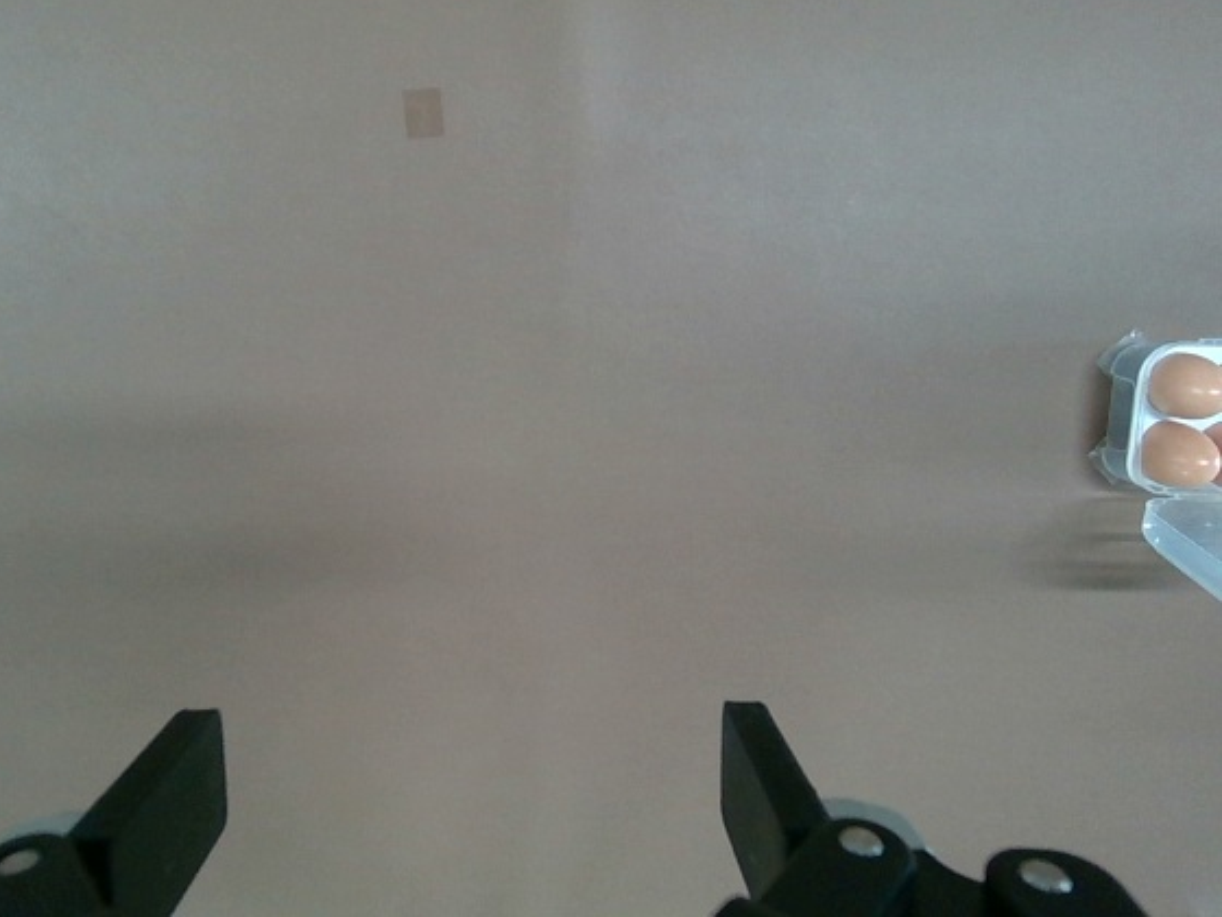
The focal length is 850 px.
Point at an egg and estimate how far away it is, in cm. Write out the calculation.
Location: (1185, 380)
Edge pixels: (1184, 352), (1184, 418)
Apparent size = 418 - 352 = 66 px
Real size: about 4.2 cm
Depth = focal length * real size / apparent size = 850 * 4.2 / 66 = 54.1 cm
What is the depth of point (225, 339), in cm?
54.8
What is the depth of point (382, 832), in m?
0.608
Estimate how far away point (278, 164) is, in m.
0.532
